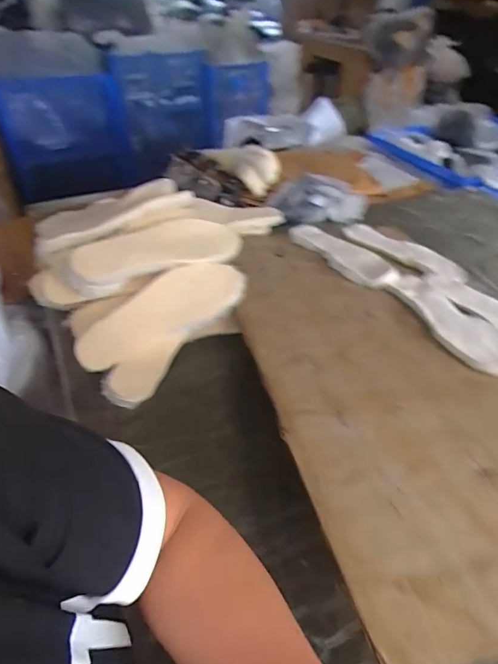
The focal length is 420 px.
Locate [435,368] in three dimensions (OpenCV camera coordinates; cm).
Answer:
(26.9, 5.2, 61.0)

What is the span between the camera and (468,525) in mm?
403

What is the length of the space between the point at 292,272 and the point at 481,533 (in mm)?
542

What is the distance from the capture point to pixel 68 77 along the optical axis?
80.58 inches

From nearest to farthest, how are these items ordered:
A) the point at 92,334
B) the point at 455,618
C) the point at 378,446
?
the point at 455,618 → the point at 378,446 → the point at 92,334

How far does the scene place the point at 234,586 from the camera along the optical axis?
11.61 inches

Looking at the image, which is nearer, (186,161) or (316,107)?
(186,161)

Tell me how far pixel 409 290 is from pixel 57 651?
700 millimetres

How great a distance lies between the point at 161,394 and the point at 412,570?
39.7cm

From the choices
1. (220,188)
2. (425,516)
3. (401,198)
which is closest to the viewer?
(425,516)

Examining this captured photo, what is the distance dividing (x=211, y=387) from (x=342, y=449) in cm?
25.3

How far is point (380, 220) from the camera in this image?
1097mm

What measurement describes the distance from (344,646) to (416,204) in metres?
1.110

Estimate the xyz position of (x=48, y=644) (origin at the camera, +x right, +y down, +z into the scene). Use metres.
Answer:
(-0.108, 0.168, 0.227)

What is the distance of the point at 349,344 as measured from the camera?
65.3 cm

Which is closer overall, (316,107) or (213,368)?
(213,368)

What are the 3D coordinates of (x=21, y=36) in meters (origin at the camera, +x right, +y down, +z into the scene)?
(-1.050, -1.362, 1.927)

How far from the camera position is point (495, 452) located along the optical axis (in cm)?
47.5

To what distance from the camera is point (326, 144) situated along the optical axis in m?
1.587

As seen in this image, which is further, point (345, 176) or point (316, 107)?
point (316, 107)

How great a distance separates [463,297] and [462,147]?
96.7 cm

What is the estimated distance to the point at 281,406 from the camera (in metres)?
0.524

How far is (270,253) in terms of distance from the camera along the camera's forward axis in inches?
35.11
